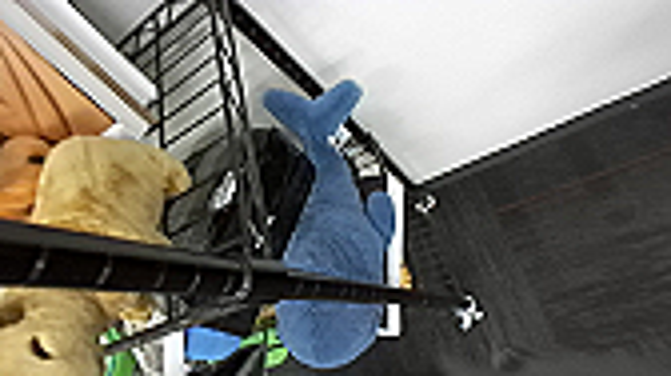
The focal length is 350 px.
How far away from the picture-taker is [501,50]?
77.5 centimetres

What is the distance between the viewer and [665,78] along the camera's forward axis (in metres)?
0.919

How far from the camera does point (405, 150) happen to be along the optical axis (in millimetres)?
978

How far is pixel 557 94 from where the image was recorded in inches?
35.93

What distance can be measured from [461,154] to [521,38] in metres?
0.362

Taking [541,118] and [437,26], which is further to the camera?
[541,118]

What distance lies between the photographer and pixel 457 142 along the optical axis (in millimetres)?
998

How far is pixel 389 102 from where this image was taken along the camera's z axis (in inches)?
32.68

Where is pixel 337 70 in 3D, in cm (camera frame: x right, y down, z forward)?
(2.5, -25.7, 74.2)

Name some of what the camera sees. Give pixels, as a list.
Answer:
- tan plush (93,194)
- floor (581,230)
- blue whale (333,230)
- small caster (465,314)

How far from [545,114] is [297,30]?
0.733 meters

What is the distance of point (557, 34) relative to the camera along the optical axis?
76.9cm

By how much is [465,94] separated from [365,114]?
0.254 meters

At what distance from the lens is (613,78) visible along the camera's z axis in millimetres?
900

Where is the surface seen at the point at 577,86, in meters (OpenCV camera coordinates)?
(0.653, -0.273, 0.900)

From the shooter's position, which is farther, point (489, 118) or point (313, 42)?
point (489, 118)

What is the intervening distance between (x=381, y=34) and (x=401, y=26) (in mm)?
42

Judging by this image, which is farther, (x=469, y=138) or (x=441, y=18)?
(x=469, y=138)
